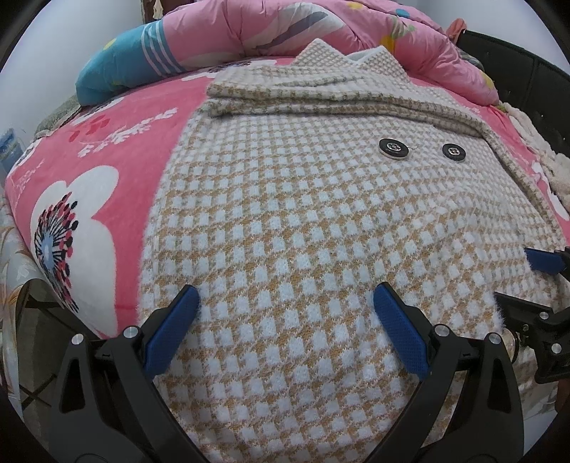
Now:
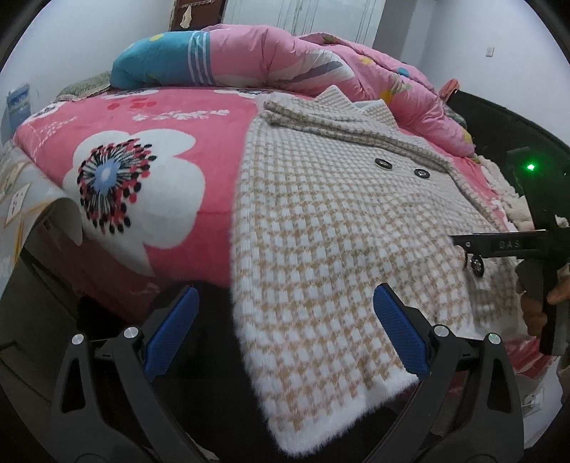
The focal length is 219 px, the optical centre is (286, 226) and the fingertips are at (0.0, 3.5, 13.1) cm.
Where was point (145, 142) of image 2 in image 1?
[73, 198]
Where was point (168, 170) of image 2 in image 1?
[86, 241]
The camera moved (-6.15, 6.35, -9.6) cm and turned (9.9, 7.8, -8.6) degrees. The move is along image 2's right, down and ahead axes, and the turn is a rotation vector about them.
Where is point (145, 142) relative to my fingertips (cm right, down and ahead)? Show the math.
Same point in image 1: (73, 198)
Lens distortion: too large to triangulate
Depth by eye ~ 21.8 cm
Right of the camera ~ -17.8 cm
Down from the camera ~ -10.6 cm
Offset = (right, down, depth) - fingertips = (-17.8, -10.6, 21.8) - (0.0, 3.5, 13.1) = (-17.8, -14.1, 8.7) cm
Between the fingers? no
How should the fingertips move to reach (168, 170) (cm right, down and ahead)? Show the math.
Same point in image 1: (86, 241)
Lens distortion: too large to triangulate
Depth by eye ~ 19.2 cm
Right of the camera ~ -11.9 cm
Down from the camera ~ -5.7 cm
Offset = (right, down, depth) - fingertips = (-11.9, -5.7, 19.2) - (0.0, 3.5, 13.1) = (-11.9, -9.2, 6.1) cm
Between the fingers? no
